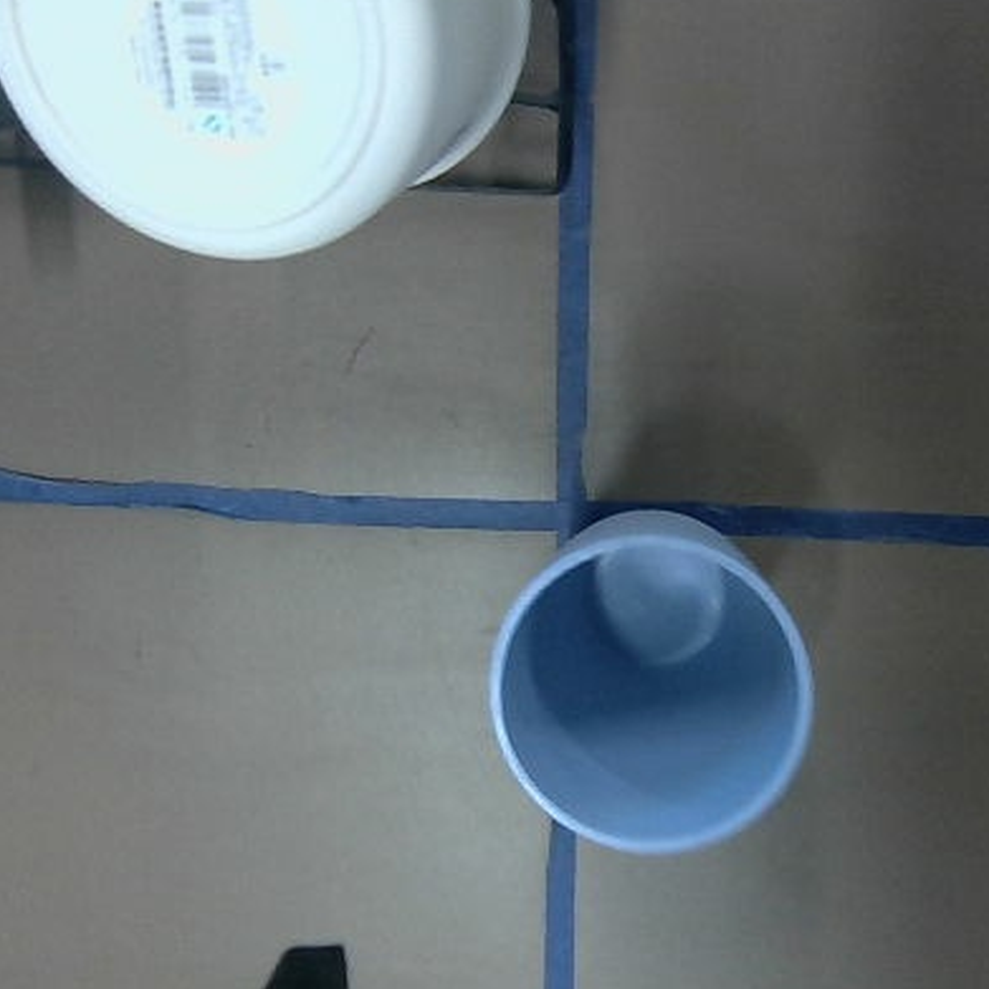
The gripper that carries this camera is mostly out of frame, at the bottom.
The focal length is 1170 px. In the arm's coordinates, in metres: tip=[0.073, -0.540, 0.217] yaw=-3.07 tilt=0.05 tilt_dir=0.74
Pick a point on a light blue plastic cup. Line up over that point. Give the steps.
Light blue plastic cup: pixel (651, 709)
Going straight down, the gripper lands at: (673, 629)
Error right in the image ~ -0.008 m
Error up in the image ~ -0.022 m
Image right, in the arm's axes = (cos(yaw), sin(yaw)) = (cos(-3.07), sin(-3.07)) = (-0.997, -0.072)
Image up, in the arm's axes = (-sin(yaw), cos(yaw)) = (0.072, -0.997)
Move = error right * image right + error up * image up = -0.008 * (-0.997, -0.072) + (-0.022) * (0.072, -0.997) = (0.006, 0.023) m
New position = tip + move = (0.073, -0.540) + (0.006, 0.023) = (0.079, -0.517) m
Distance to move = sqrt(0.006**2 + 0.023**2) = 0.024 m
Lined up to begin with (within 0.02 m)? 0.024 >= 0.02, so no
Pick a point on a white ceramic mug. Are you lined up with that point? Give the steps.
White ceramic mug: pixel (249, 82)
Going straight down, the gripper lands at: (673, 629)
Error right in the image ~ -0.076 m
Error up in the image ~ 0.136 m
Image right, in the arm's axes = (cos(yaw), sin(yaw)) = (cos(-3.07), sin(-3.07)) = (-0.997, -0.072)
Image up, in the arm's axes = (-sin(yaw), cos(yaw)) = (0.072, -0.997)
Move = error right * image right + error up * image up = -0.076 * (-0.997, -0.072) + 0.136 * (0.072, -0.997) = (0.086, -0.130) m
New position = tip + move = (0.073, -0.540) + (0.086, -0.130) = (0.159, -0.670) m
Distance to move = sqrt(0.086**2 + (-0.130)**2) = 0.156 m
Lined up (within 0.02 m)? 0.156 >= 0.02, so no
